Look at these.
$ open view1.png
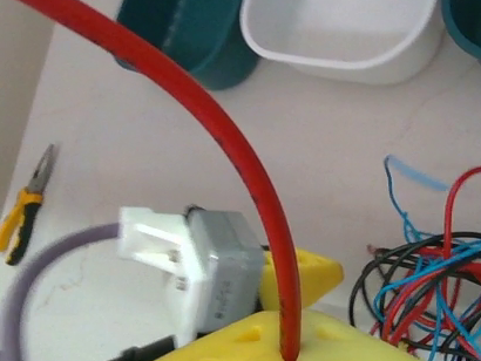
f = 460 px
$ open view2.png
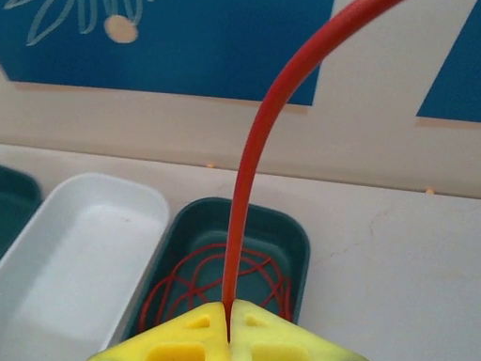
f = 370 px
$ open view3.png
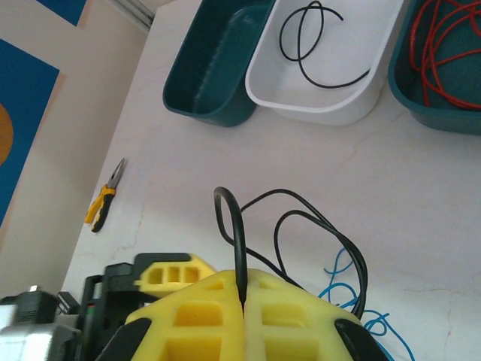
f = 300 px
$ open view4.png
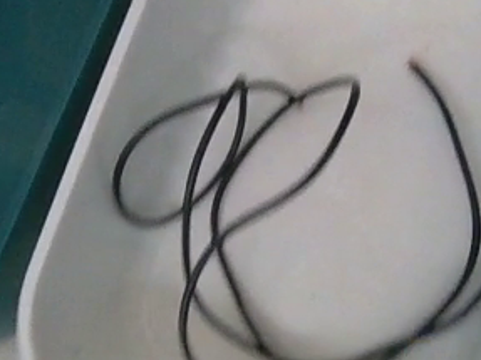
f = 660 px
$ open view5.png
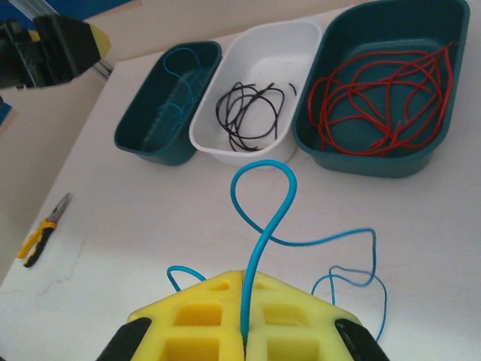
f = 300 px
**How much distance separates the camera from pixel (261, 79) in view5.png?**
52.1 cm

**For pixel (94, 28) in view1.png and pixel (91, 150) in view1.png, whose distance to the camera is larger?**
pixel (91, 150) in view1.png

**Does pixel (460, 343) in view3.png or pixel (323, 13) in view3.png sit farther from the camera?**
pixel (323, 13) in view3.png

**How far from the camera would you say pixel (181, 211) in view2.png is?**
44.5 cm

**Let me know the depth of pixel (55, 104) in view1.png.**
64.7 cm

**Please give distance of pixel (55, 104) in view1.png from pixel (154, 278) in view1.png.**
31.3 cm

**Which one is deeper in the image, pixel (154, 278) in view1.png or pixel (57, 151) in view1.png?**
pixel (57, 151) in view1.png

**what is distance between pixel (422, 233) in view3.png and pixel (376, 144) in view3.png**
10.4 cm

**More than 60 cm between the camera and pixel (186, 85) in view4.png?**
no

